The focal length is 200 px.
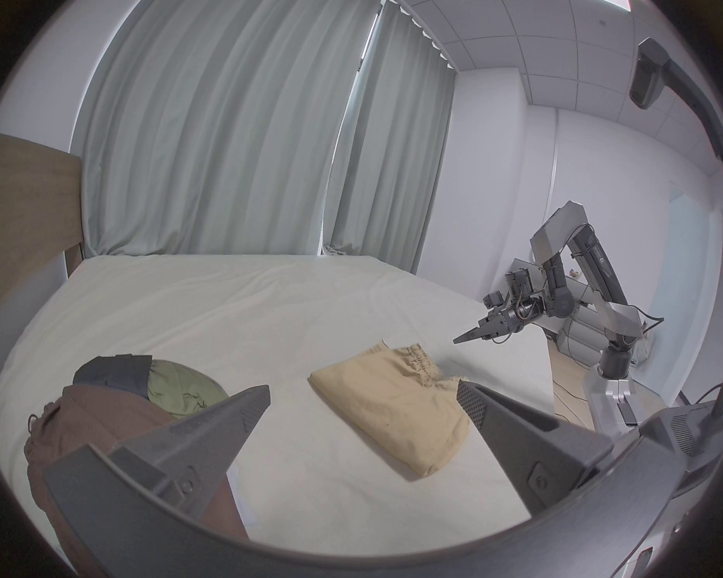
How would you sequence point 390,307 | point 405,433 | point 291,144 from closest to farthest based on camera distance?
1. point 405,433
2. point 390,307
3. point 291,144

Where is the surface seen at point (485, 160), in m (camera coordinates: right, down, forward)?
(1.315, -1.358, 1.690)

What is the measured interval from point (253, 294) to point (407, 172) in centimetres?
173.7

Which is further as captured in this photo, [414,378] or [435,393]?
[414,378]

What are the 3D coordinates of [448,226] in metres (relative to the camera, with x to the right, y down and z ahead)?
(0.960, -0.687, 2.057)

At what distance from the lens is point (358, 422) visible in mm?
273

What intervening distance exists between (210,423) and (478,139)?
2.68m

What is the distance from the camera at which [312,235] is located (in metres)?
1.36

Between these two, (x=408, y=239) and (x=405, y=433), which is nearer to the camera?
(x=405, y=433)

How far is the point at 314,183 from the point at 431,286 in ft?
3.31

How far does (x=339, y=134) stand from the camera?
117.1cm

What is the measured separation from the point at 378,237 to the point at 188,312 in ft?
5.35

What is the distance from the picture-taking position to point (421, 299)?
0.95m

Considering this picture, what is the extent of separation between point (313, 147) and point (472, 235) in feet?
5.67

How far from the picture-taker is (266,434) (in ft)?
0.76

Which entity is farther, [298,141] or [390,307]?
[298,141]

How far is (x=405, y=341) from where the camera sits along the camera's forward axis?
55.5 cm

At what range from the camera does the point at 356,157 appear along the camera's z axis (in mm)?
1307

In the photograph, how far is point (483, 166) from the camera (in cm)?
171.8

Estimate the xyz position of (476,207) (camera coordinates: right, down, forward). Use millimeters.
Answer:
(1209, -852, 1857)

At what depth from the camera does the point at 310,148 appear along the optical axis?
107.7 centimetres

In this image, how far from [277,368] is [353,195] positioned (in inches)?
53.94

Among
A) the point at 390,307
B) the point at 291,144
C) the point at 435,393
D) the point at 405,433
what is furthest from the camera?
the point at 291,144
